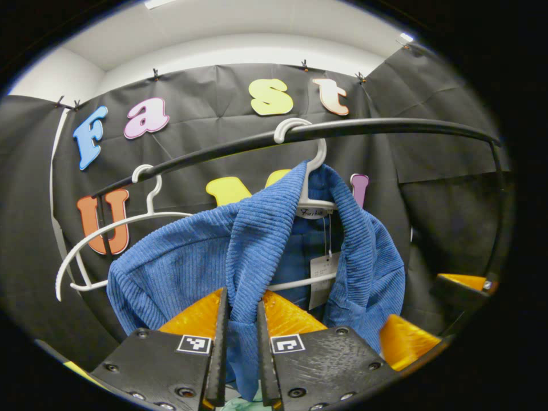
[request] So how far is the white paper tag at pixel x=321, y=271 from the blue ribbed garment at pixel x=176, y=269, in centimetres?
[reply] 14.4 cm
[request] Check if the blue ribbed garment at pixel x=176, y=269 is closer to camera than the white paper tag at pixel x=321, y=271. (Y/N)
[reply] Y
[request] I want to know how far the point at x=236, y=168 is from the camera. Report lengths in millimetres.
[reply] 622 mm
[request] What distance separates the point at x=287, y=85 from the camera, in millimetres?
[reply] 635 mm
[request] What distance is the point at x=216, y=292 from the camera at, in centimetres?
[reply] 12.2 cm
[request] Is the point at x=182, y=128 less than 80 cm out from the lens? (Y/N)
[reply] Y
